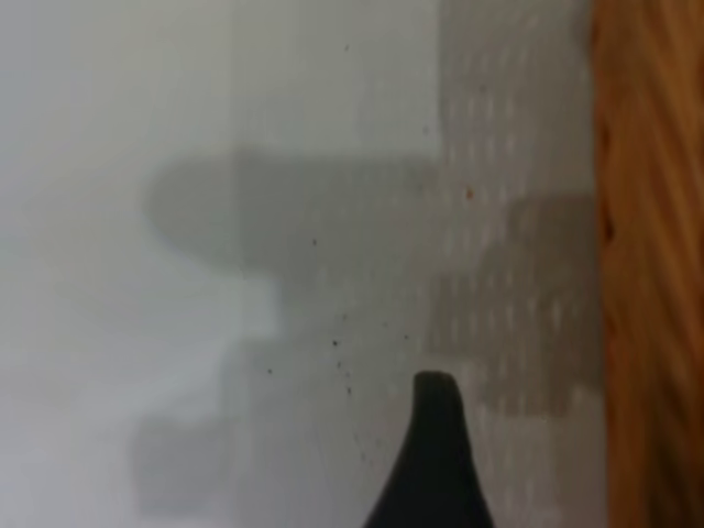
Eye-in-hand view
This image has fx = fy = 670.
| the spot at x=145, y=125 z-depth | 0.195 metres |
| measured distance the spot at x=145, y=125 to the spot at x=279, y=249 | 0.052 metres |
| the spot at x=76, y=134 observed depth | 0.194 metres |
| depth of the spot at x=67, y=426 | 0.192 metres |
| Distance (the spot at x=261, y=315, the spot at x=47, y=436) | 0.069 metres |
